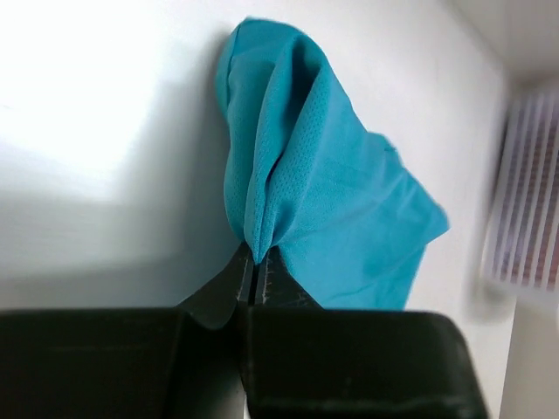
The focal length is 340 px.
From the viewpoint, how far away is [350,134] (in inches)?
8.40

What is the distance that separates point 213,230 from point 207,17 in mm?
117

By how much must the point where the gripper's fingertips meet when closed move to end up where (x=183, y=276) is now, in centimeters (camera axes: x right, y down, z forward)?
(-4.4, 1.8, 4.0)

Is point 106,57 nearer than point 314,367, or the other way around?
point 314,367

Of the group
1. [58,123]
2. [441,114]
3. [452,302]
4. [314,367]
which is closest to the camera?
[314,367]

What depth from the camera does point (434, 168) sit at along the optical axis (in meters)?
0.37

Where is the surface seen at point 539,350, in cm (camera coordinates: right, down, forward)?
(51.1, 26.4, 65.0)

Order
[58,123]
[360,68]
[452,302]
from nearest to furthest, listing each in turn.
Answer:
[58,123] → [360,68] → [452,302]

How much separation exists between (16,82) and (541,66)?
0.59 m

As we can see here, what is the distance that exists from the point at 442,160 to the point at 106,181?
1.143ft

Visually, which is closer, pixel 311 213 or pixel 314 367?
pixel 314 367

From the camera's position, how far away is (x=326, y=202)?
0.20m

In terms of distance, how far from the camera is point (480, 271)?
19.42 inches

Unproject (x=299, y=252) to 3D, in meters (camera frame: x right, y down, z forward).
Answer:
(0.016, 0.024, 0.204)

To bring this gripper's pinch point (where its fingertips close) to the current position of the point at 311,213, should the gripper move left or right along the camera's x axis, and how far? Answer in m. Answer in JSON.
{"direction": "right", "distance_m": 0.026}

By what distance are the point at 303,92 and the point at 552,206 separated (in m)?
0.43

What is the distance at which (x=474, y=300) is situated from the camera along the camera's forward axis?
1.622ft

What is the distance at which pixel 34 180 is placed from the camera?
14.1 cm

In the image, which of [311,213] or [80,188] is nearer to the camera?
[80,188]

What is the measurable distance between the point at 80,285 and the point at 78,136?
0.07 m

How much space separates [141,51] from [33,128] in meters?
0.06

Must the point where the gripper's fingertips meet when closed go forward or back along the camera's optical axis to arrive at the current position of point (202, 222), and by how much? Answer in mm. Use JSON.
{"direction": "forward", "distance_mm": 44}

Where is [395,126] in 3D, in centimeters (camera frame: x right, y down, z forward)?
(11.1, -7.9, 31.1)

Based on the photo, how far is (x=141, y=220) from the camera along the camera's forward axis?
0.563ft

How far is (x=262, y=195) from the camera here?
13.7 cm

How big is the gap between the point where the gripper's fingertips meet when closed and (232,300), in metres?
0.07

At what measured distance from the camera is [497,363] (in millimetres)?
608
